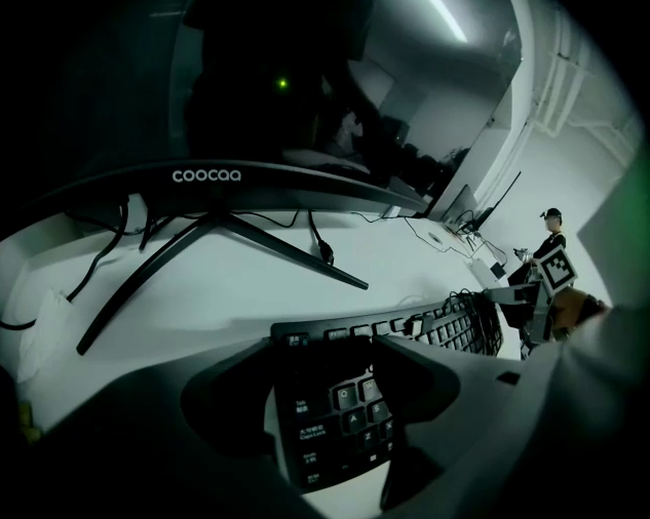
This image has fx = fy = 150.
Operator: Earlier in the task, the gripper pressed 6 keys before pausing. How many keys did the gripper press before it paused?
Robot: It pressed 6 keys before pausing.
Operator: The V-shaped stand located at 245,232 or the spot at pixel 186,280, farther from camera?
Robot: The V-shaped stand located at 245,232.
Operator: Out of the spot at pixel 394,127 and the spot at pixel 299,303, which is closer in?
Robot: The spot at pixel 394,127.
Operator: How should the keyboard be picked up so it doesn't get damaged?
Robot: Grip it by the edges of its frame rather than by the keys, and lift it gently without tugging any cable.
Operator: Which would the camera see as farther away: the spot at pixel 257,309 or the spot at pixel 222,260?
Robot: The spot at pixel 222,260.
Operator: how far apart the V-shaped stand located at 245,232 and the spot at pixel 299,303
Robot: 10.5 cm.
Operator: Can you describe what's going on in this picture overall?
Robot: A wide-angle view from a gripper shows a white desk with a dark monitor on it and a black keyboard just beyond the gripper's jaws. Cables run along the desk behind the monitor's stand. Off to the right, a person in dark clothes and a cap is in the background, near a square black-and-white marker.
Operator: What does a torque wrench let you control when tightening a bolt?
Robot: How much turning force is applied
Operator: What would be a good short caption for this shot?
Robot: Gripper reaching over a desk keyboard
